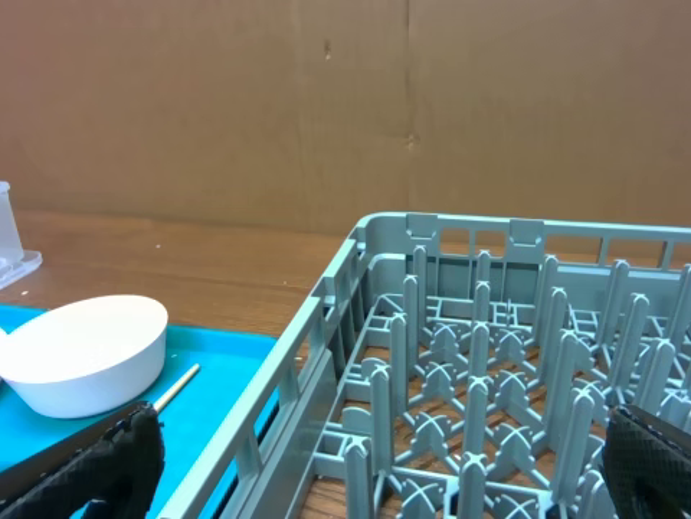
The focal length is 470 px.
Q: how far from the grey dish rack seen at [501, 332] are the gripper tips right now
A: 31.1 centimeters
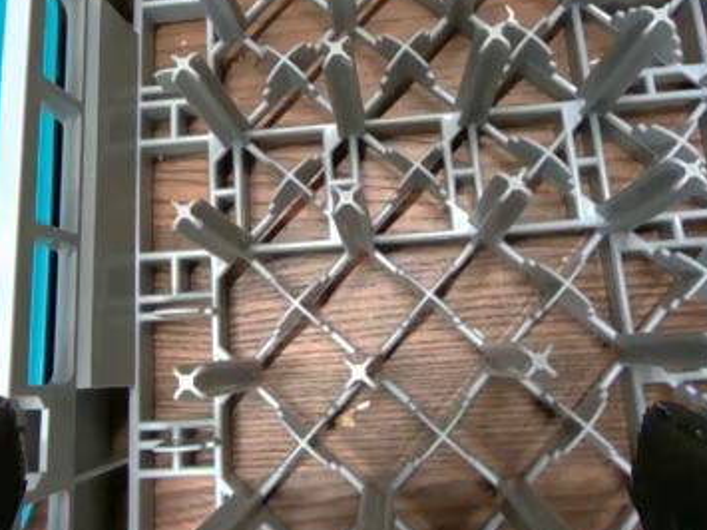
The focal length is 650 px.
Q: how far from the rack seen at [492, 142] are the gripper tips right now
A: 21.6 centimeters
